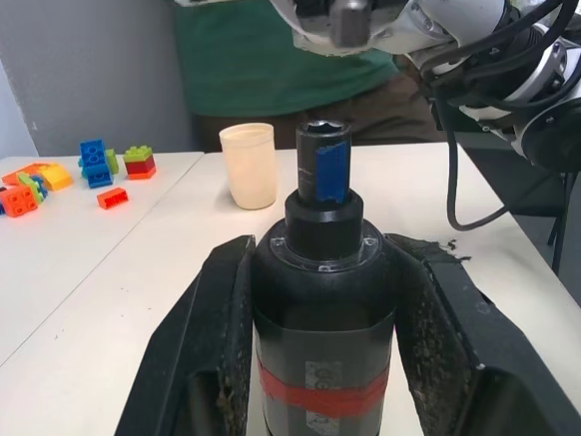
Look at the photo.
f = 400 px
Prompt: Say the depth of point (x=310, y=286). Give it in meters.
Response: 0.075 m from the camera.

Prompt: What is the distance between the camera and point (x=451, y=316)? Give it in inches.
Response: The camera is 2.5 in from point (x=451, y=316).

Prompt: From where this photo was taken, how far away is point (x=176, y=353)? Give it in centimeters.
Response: About 6.0 cm.

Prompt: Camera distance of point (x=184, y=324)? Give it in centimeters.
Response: The depth is 6.4 cm.

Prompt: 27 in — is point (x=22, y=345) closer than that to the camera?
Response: yep

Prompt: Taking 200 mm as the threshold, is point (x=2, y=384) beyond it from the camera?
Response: yep

